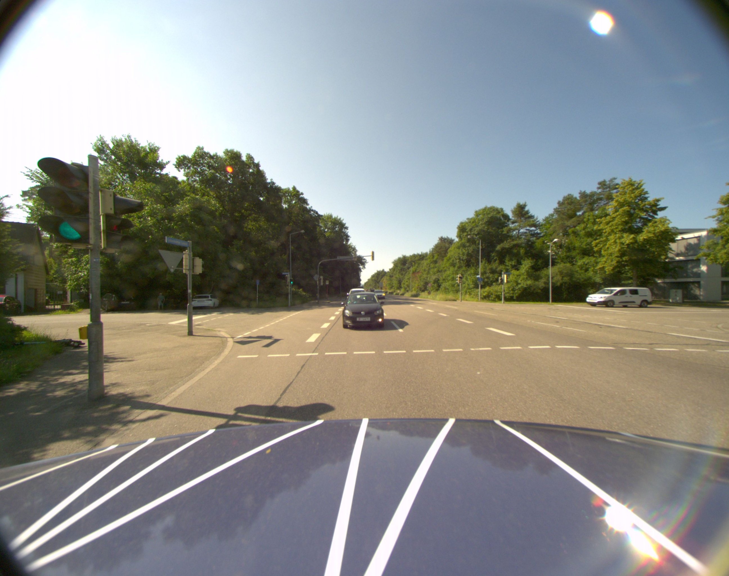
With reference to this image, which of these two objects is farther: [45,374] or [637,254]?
[637,254]

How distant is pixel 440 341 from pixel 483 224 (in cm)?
4763

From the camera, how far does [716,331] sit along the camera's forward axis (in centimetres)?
1088

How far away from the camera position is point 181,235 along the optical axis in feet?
72.4

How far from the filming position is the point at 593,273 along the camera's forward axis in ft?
103

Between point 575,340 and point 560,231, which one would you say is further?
point 560,231

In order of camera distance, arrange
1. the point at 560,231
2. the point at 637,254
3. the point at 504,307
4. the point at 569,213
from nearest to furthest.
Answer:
the point at 504,307 < the point at 637,254 < the point at 569,213 < the point at 560,231

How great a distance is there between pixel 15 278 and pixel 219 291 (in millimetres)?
24140

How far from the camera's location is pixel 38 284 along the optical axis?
24.6 meters

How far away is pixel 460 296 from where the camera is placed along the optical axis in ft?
133

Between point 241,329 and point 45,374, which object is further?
point 241,329

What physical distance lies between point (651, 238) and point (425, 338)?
2960 cm

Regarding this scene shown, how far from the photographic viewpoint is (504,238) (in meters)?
45.1

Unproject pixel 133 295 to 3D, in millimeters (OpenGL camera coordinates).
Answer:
(-22559, -408, -24797)

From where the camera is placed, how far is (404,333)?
9.50m

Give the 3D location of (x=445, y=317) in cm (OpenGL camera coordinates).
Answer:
(431, -145, -1378)

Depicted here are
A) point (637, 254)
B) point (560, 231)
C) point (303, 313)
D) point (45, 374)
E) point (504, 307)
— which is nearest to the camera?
point (45, 374)

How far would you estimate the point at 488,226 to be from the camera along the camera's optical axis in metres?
41.3

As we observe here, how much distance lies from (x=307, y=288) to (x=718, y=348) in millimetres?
38934

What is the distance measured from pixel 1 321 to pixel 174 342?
440cm

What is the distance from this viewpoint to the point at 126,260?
20.6m

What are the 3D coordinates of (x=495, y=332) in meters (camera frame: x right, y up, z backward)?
(4.69, -1.49, -9.28)

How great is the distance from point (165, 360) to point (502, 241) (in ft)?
151
